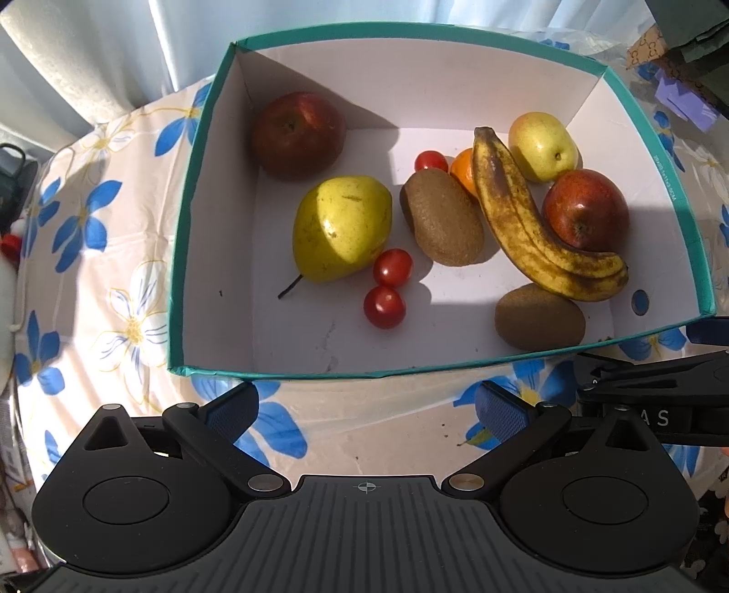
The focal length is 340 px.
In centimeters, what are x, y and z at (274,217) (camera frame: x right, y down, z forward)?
(-6.8, -6.2, 24.3)

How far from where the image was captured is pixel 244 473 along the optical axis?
6.3cm

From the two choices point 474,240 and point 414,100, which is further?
point 414,100

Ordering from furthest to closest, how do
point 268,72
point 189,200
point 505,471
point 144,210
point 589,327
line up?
point 144,210 > point 589,327 > point 268,72 > point 189,200 > point 505,471

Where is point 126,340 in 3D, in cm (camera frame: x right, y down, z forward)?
(-18.8, 3.1, 22.0)

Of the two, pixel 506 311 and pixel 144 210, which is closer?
pixel 506 311

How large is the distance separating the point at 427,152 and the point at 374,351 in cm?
15.1

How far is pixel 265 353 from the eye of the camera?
0.219m

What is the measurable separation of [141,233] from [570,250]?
0.328m

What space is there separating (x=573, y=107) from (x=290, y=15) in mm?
300

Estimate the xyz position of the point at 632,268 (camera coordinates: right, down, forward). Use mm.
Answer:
(204, -25, 200)

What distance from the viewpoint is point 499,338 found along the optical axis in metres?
0.223

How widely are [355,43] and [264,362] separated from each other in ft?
0.731

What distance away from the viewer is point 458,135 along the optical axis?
0.873 ft

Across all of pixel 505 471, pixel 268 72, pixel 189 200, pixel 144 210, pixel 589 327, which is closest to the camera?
pixel 505 471

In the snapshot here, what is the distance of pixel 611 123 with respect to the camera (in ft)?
0.626

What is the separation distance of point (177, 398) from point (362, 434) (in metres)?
0.134

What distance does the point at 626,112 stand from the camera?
6.69 inches

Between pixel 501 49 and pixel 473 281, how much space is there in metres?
0.173

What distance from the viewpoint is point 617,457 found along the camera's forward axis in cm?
5.6

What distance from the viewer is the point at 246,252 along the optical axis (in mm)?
220

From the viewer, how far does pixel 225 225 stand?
179 millimetres

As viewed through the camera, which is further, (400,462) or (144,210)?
(144,210)
